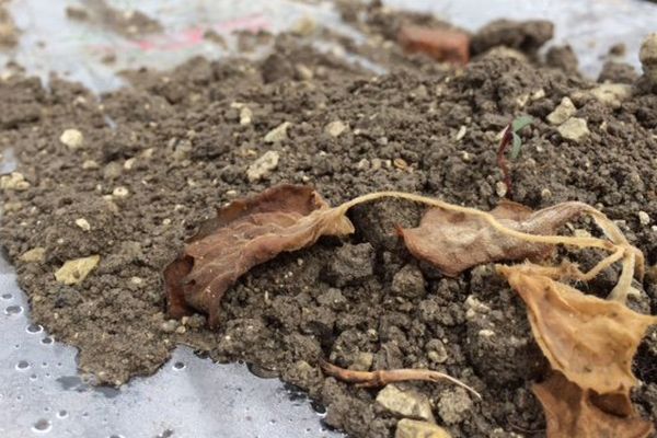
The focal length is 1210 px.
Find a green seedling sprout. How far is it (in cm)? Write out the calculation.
Position in the image: (515, 147)
Endpoints: (507, 195), (518, 117)
Apparent size = sqrt((518 - 507)^2 + (195 - 117)^2) = 79 px
Real size: about 1.8 cm
Depth = focal length * real size / apparent size = 1210 * 1.8 / 79 = 27.6 cm
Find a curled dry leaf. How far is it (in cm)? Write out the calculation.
Position in the image: (248, 244)
Endpoints: (166, 292), (322, 200)
Apparent size = sqrt((322 - 166)^2 + (292 - 200)^2) = 181 px
Real size: about 4.0 cm
Depth = focal length * real size / apparent size = 1210 * 4.0 / 181 = 26.7 cm
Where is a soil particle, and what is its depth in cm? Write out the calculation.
Position in the image: (405, 403)
Endpoints: (379, 393), (433, 414)
Apparent size = sqrt((433 - 379)^2 + (414 - 393)^2) = 58 px
Real size: about 1.2 cm
Depth = focal length * real size / apparent size = 1210 * 1.2 / 58 = 25.0 cm
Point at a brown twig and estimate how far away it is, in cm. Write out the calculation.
Position in the image: (389, 377)
Endpoints: (322, 369), (481, 395)
Apparent size = sqrt((481 - 322)^2 + (395 - 369)^2) = 161 px
Real size: about 3.3 cm
Depth = focal length * real size / apparent size = 1210 * 3.3 / 161 = 24.8 cm
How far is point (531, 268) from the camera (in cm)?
24.9
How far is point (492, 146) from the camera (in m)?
0.281
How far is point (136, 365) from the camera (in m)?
0.255
